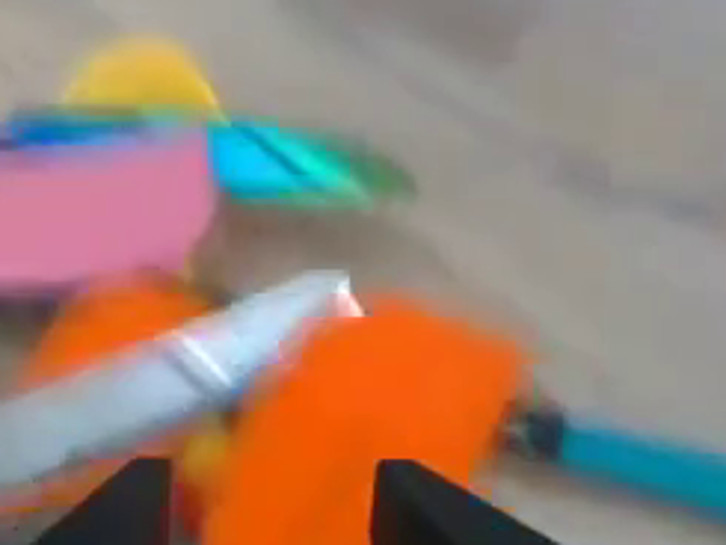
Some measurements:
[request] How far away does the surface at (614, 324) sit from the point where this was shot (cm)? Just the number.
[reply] 21.8
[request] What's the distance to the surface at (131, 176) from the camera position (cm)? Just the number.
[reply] 21.8
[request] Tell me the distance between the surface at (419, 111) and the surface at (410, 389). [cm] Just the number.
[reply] 10.4
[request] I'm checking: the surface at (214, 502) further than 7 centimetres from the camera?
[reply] Yes.
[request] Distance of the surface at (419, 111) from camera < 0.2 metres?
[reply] No.
